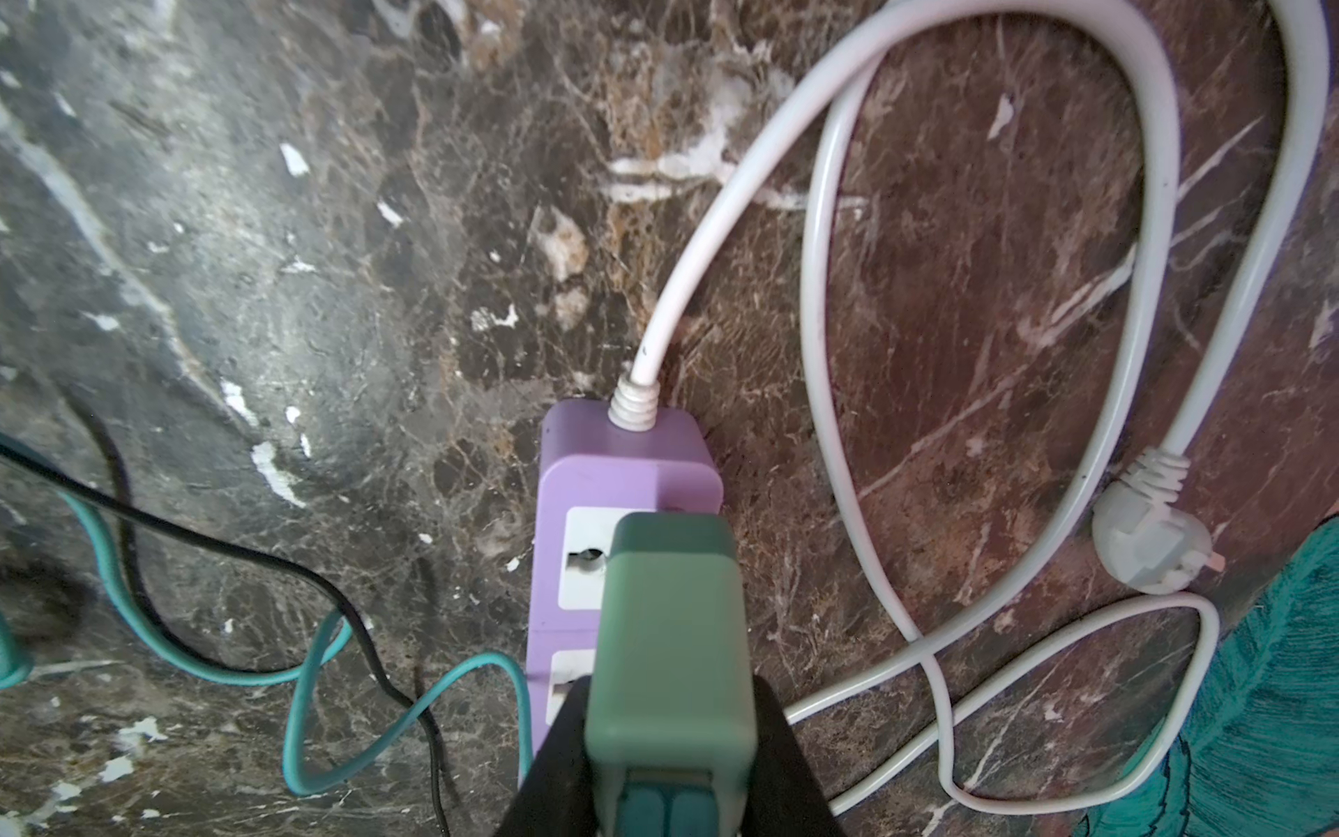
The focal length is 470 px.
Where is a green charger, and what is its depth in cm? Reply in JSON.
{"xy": [671, 725], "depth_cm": 7.0}
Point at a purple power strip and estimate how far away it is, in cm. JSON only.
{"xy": [611, 472], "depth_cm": 11.8}
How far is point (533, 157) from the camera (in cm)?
11.2
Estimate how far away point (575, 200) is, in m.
0.117
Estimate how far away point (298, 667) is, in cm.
16.3
